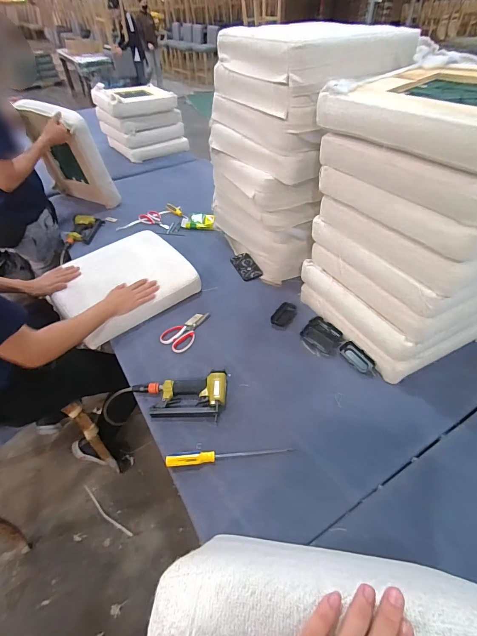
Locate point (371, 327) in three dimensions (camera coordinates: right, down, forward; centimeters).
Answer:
(38.4, 2.9, 95.0)

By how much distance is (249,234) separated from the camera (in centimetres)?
132.9

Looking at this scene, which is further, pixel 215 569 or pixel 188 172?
pixel 188 172

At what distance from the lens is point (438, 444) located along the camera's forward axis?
0.836 meters

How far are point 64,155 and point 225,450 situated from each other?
177.5 cm

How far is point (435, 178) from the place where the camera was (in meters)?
0.646

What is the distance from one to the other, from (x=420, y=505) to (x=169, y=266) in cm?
102.9

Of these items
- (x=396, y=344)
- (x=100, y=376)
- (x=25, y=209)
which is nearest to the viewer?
(x=396, y=344)

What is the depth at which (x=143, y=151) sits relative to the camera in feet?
8.001

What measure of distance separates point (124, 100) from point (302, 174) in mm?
1836

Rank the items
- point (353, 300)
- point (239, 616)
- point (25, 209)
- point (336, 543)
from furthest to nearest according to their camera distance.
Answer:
point (25, 209), point (353, 300), point (336, 543), point (239, 616)

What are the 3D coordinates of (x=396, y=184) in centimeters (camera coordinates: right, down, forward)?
(34.3, -29.0, 71.5)

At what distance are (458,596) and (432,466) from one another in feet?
1.854

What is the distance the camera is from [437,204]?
0.663m

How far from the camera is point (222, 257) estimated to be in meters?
1.455

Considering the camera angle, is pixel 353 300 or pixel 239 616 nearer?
pixel 239 616

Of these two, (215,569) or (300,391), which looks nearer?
(215,569)

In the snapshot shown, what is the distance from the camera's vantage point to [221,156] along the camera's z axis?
48.86 inches

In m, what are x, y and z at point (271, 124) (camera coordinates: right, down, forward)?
(0.099, -0.572, 0.977)

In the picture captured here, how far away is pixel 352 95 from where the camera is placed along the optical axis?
2.460 ft

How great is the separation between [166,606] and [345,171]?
2.948ft

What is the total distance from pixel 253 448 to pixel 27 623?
4.176ft

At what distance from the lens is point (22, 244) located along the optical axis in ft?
5.370
